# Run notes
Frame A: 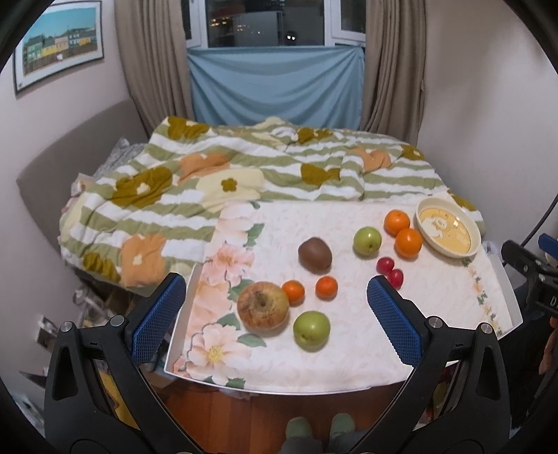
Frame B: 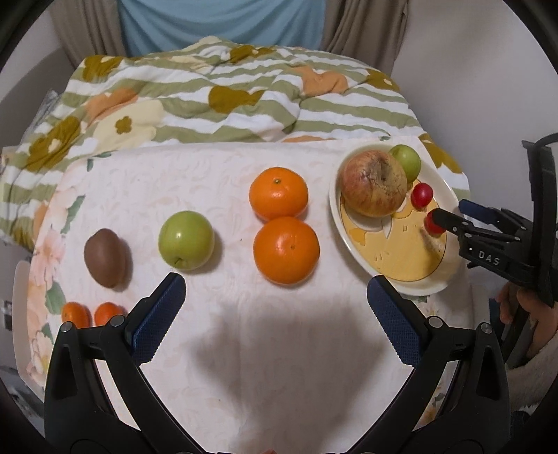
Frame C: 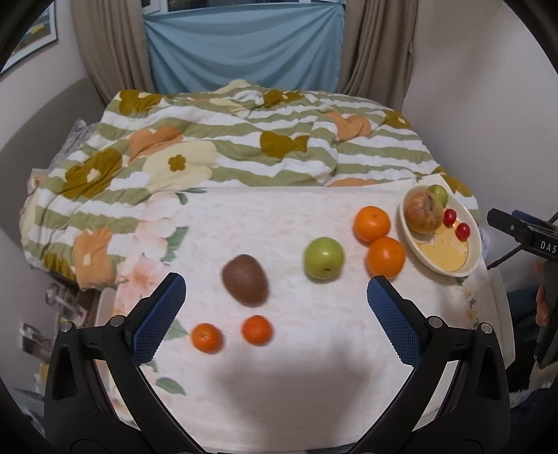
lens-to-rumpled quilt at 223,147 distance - 712 mm
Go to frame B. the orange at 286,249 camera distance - 167 mm
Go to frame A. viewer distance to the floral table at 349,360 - 243 mm
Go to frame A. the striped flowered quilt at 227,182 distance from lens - 843 mm
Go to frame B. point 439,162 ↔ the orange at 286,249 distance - 501 mm
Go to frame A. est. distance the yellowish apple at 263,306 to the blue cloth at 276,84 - 1538 mm
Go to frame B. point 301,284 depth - 199 mm
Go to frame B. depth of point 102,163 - 255 mm
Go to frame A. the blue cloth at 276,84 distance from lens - 1371 mm
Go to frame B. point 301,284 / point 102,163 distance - 345 mm
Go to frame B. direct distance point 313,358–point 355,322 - 54 mm
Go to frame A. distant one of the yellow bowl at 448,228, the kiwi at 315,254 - The yellow bowl
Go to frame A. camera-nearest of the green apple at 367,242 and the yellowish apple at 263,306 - The yellowish apple
